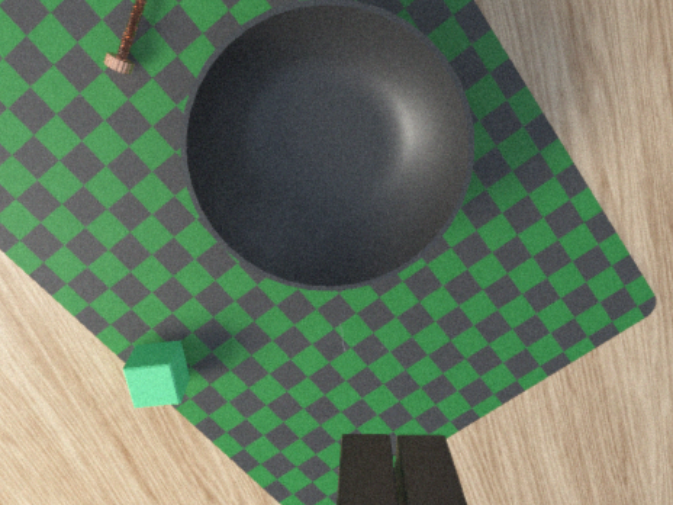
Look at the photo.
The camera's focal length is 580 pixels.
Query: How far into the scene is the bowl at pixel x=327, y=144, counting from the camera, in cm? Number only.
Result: 33.2
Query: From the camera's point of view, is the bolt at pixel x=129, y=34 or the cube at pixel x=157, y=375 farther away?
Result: cube
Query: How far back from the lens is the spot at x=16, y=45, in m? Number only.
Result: 0.313
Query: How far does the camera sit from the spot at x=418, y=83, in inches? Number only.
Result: 12.0
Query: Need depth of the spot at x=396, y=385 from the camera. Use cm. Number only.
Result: 40.0
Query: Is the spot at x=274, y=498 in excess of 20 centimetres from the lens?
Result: yes
